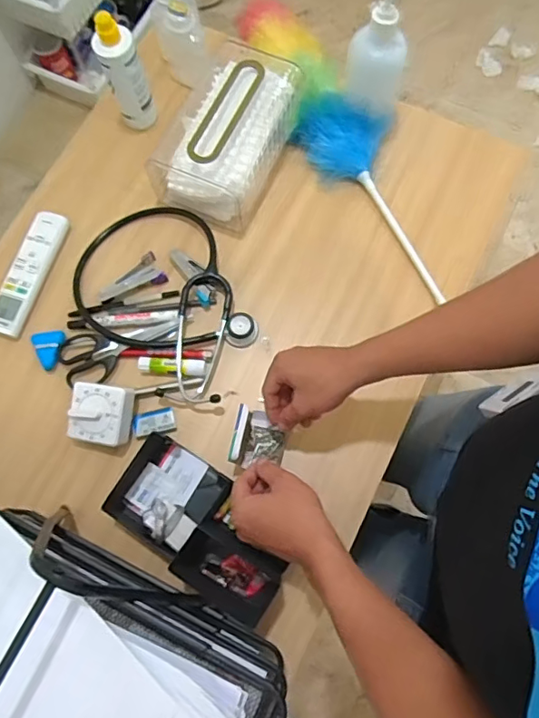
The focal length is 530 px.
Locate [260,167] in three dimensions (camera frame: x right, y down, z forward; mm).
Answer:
(-11, -247, 684)

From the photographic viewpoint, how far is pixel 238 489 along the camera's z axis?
0.541 metres

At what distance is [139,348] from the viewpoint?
2.210 ft

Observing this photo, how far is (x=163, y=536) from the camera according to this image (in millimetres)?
583

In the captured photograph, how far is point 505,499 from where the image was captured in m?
0.415

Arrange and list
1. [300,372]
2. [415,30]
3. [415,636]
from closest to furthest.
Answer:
[415,636] < [300,372] < [415,30]

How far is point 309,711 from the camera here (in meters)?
1.238

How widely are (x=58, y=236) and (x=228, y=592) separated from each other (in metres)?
0.504

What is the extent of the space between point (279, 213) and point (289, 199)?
0.079 ft

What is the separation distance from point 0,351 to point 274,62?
51.7 cm

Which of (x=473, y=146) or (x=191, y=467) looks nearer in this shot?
(x=191, y=467)

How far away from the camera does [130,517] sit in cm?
62.1

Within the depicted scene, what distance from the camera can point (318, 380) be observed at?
52.6 cm

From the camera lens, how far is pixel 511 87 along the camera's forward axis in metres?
1.642

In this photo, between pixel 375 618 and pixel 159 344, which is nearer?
pixel 375 618

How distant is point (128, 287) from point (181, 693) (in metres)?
0.471

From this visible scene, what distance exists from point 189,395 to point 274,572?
0.226 metres

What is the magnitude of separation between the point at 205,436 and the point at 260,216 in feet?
1.007

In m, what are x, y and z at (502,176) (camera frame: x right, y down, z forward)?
(0.355, -0.279, 0.810)

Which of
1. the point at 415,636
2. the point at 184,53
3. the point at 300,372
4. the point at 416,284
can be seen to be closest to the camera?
the point at 415,636

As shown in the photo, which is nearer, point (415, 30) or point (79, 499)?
point (79, 499)

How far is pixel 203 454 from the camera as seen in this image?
648 mm

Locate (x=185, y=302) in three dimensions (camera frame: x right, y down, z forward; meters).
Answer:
(-0.108, -0.073, 0.685)
